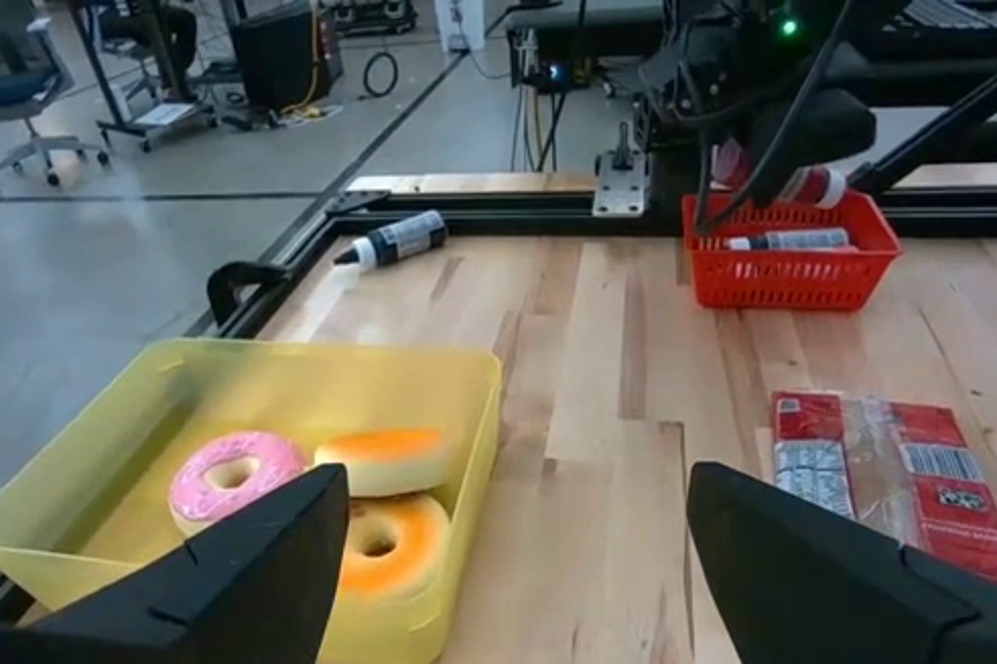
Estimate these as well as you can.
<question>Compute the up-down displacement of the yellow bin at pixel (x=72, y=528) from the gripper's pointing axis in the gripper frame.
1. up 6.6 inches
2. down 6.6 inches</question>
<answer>2</answer>
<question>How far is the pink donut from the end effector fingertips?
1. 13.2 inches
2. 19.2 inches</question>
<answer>1</answer>
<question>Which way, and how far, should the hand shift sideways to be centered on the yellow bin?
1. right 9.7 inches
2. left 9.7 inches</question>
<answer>2</answer>
